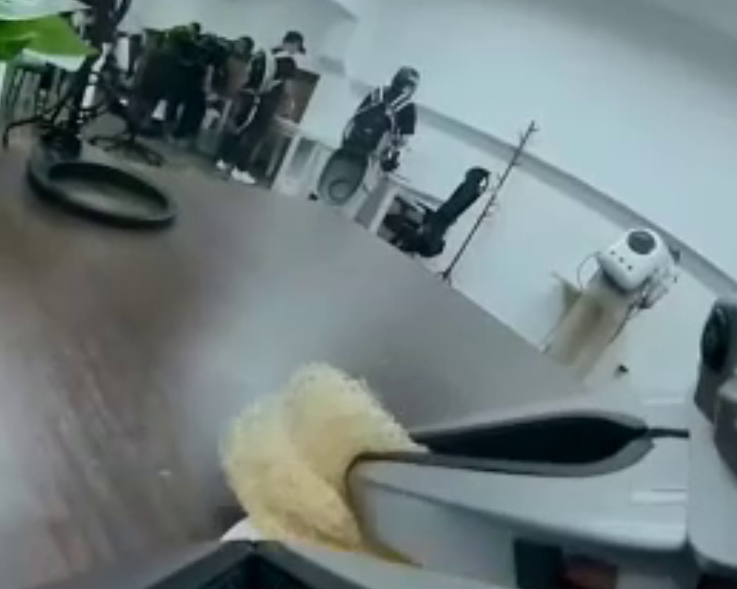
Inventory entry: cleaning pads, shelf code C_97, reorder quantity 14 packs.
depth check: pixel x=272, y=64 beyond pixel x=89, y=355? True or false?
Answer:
True.
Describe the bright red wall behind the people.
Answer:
The wall is white, not red.
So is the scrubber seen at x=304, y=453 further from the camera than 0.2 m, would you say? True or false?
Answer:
False.
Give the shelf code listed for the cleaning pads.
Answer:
The shelf code for the cleaning pads is C_97.
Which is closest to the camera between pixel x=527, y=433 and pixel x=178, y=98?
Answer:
Pixel x=527, y=433.
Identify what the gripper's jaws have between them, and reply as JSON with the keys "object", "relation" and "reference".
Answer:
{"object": "pale yellow fuzzy sponge-like piece", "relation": "between", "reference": "gripper jaws"}
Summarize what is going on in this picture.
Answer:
A gripper in the foreground holds a fuzzy, pale yellow, sponge-like piece in a tilted view of a room. Several people in dark clothing stand in the background near a pale wall, with a white rounded device on the right. A bit of green leaf shows in the top left corner.
